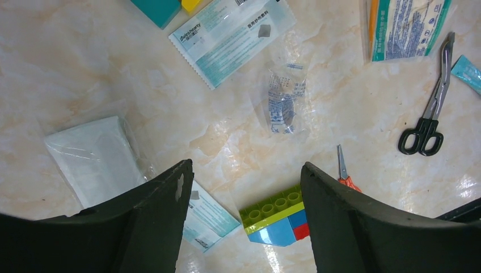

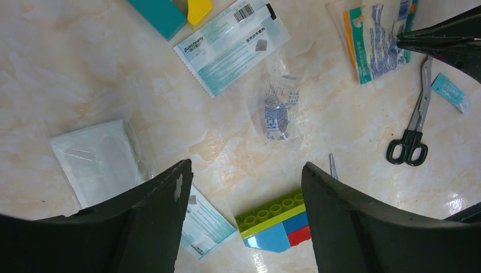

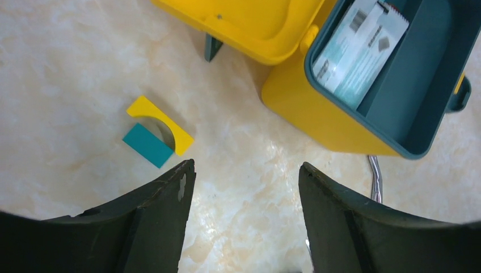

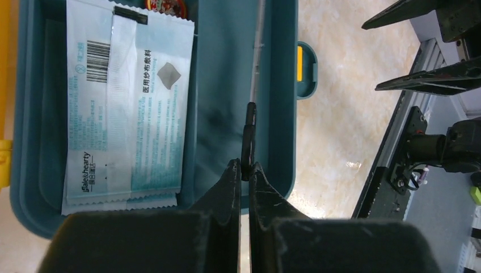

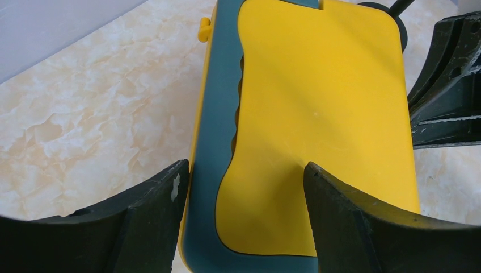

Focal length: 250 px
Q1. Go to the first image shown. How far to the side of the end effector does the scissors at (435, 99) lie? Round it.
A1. 23 cm right

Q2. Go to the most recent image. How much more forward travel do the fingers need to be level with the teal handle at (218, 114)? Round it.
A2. Roughly 3 cm

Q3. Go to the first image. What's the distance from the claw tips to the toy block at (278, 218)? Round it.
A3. Roughly 14 cm

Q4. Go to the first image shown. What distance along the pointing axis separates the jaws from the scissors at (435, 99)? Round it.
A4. Roughly 14 cm

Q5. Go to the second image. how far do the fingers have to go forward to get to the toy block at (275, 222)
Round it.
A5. Roughly 2 cm

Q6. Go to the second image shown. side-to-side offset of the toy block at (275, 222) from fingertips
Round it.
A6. 3 cm right

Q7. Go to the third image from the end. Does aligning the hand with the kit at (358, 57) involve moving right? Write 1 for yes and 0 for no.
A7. 1

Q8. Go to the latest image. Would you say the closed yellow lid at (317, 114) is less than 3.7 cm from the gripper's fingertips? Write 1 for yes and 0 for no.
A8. 0

